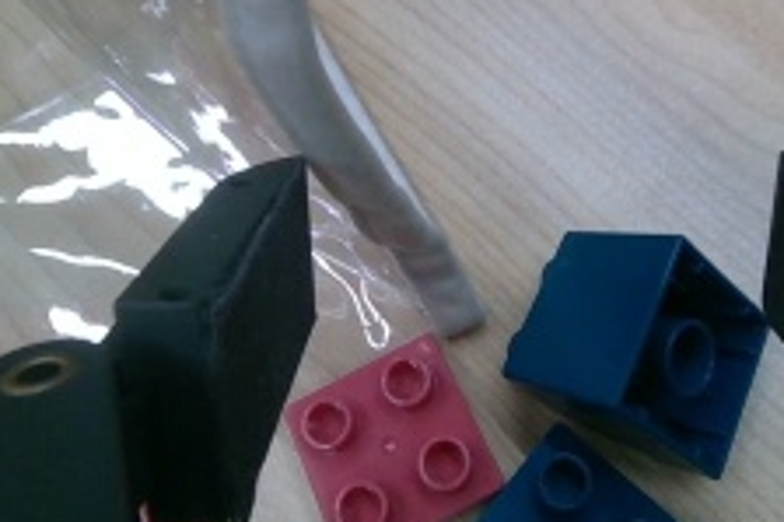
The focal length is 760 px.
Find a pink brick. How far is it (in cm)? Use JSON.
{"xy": [393, 446], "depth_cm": 13.7}
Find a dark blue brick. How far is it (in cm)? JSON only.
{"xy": [635, 345], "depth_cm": 12.1}
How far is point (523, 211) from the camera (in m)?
0.17
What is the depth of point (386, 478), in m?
0.14
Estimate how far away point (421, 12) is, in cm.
19.5
